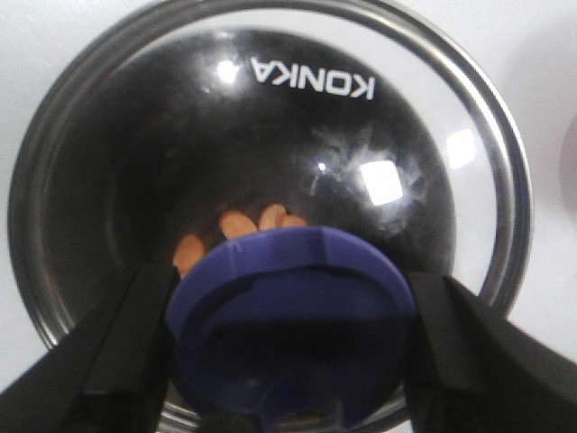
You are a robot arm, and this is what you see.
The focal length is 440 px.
Quick one: depth of the spot at pixel 4,17 (cm)? A rough figure will do. Spell it out. Twenty-four centimetres
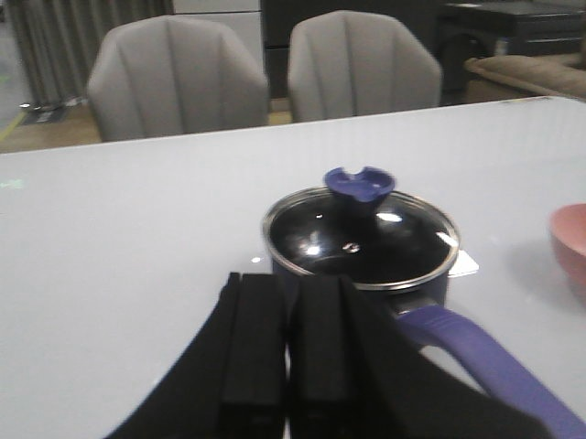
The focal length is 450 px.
Quick one: depth of the spot at pixel 389,43 (cm)? A rough figure will do. Spell it out. One hundred thirty-five centimetres
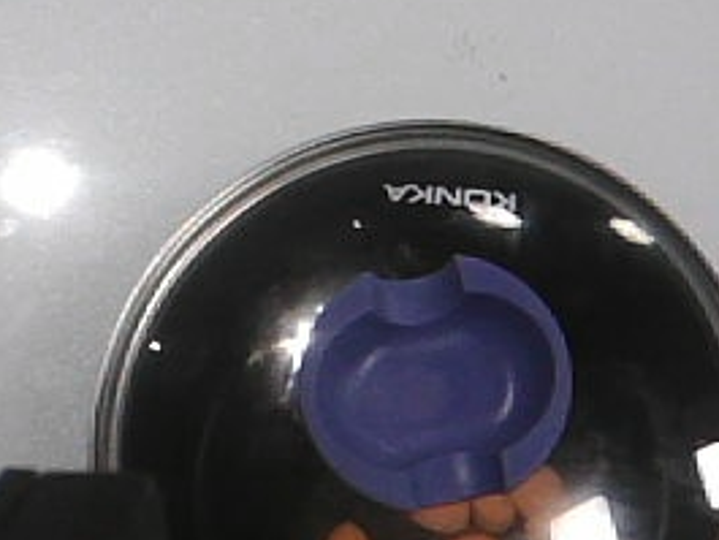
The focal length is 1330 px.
Quick one: depth of the spot at pixel 685,82 (cm)? A rough figure will do. Spell it out. Forty-six centimetres
